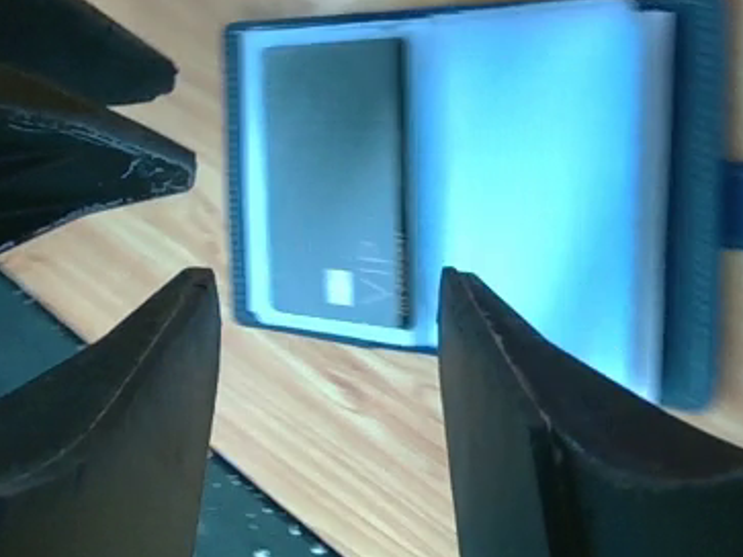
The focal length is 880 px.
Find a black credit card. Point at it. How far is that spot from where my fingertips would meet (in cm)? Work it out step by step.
Where the fingertips would meet: at (291, 288), depth ≈ 14.9 cm
Black credit card: at (332, 82), depth ≈ 26.4 cm
Forward = object depth - fingertip depth = 26.4 - 14.9 = 11.5 cm
Right of the fingertips ≈ 0.8 cm
Down from the fingertips ≈ -4.7 cm
Distance = sqrt(forward^2 + right^2 + down^2) = sqrt(11.5^2 + 0.8^2 + (-4.7)^2) = 12.4 cm
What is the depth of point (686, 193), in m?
0.204
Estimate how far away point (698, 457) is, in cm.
6.9
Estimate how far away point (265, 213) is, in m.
0.286
